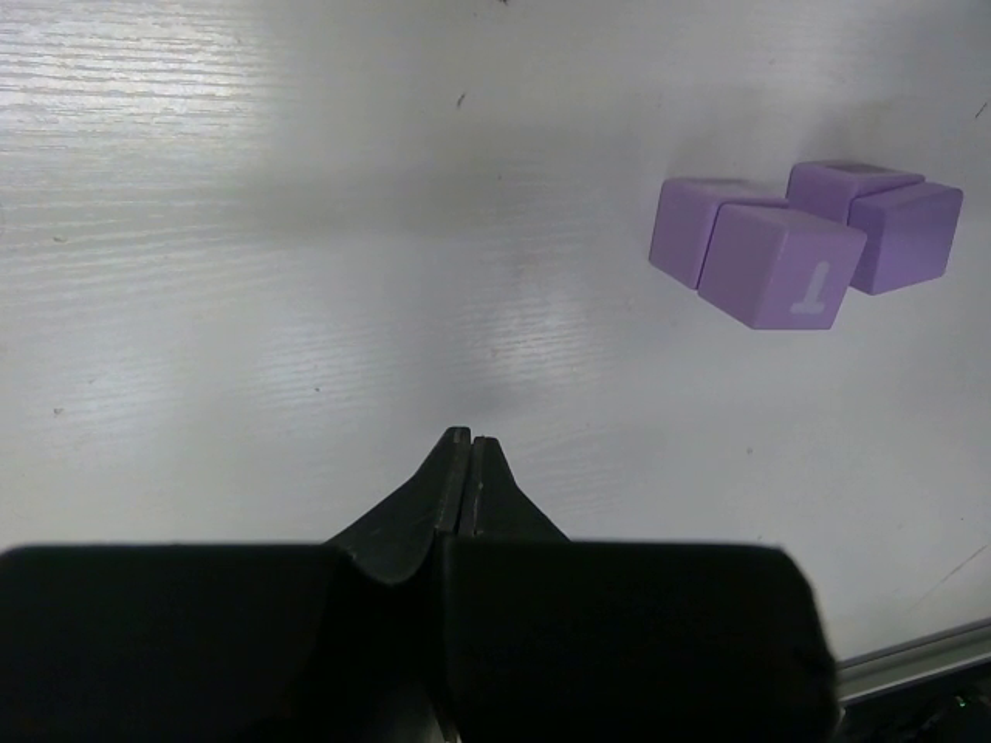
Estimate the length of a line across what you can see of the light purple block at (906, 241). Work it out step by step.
Real size: about 3.1 cm
Edges: (904, 187), (909, 284)
Apparent size = sqrt((909 - 904)^2 + (284 - 187)^2) = 97 px
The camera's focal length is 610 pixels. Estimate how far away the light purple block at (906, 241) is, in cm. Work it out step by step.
Distance from the camera = focal length * real size / apparent size = 610 * 3.1 / 97 = 19.5 cm
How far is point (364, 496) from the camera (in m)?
0.235
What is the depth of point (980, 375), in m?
0.305
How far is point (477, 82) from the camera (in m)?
0.178
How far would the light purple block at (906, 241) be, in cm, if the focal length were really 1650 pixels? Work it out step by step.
Distance from the camera = focal length * real size / apparent size = 1650 * 3.1 / 97 = 52.7 cm
